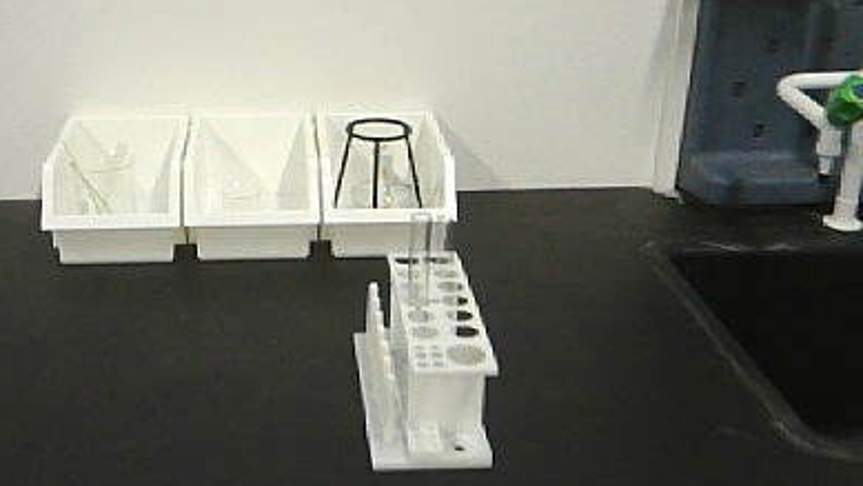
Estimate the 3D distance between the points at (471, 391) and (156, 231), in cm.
47.5
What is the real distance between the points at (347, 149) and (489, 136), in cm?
18.9
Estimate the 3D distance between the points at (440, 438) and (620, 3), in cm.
72.7
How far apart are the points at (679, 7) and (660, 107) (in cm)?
12.8
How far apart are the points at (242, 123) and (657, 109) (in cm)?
54.5
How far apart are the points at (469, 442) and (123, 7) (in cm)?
74.2
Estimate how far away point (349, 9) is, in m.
1.365
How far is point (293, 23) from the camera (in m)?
1.369
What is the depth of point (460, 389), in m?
0.923
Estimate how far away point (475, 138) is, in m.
1.439
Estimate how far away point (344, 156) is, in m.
1.424
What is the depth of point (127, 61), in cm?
137.3
